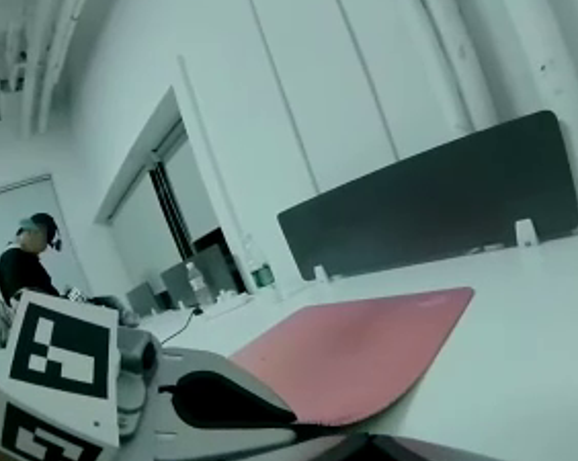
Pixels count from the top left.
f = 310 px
(1) How do the surface at x=119, y=181 and the surface at x=363, y=48 compare, which is closer to the camera?
Solution: the surface at x=363, y=48
(2) Which is nearer to us in this shot, the surface at x=380, y=294 or the surface at x=257, y=85?
Solution: the surface at x=380, y=294
(3) Distance of the surface at x=353, y=269 relative to the surface at x=257, y=85?
Solution: approx. 71.7 centimetres
(4) What depth does the camera see the surface at x=447, y=283 at?
Solution: approx. 49.9 centimetres
(5) Checking: how far is the surface at x=353, y=269 from my camera right now?
Solution: approx. 84.4 centimetres
(6) Please tell me the depth of the surface at x=413, y=56 as seen from the camera.
Solution: approx. 69.6 centimetres
(7) The surface at x=119, y=181 is how far from the surface at x=380, y=294?
Solution: approx. 224.9 centimetres
